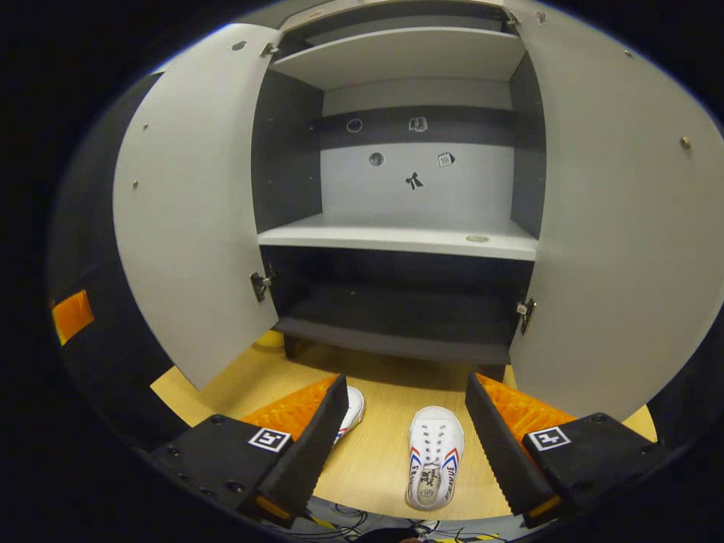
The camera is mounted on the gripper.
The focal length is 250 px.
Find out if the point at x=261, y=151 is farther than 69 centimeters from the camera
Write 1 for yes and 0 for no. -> 0
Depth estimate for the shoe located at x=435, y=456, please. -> Roughly 21.8 centimeters.
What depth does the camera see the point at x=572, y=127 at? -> Roughly 12.2 centimeters.
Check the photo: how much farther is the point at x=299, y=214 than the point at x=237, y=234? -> Roughly 18.3 centimeters.
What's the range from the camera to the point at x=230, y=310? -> Roughly 35.1 centimeters.
